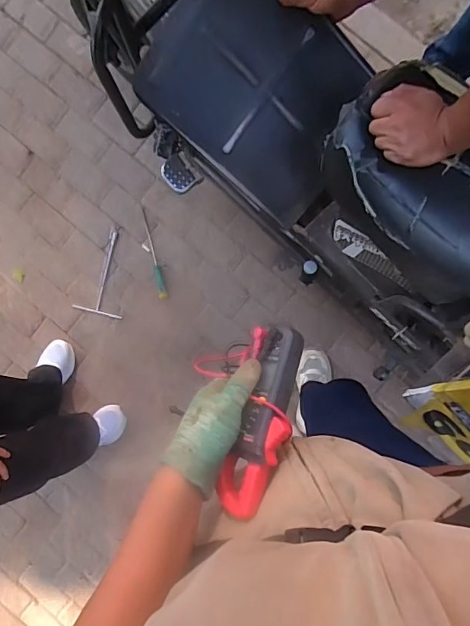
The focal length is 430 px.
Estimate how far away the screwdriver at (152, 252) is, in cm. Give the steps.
Opposite edges: (141, 205), (164, 299)
Physical size across the view: about 33.4 cm
Apparent size = sqrt((164 - 141)^2 + (299 - 205)^2) = 97 px
Distance from the camera = focal length * physical size / apparent size = 430 * 33.4 / 97 = 148.1 cm
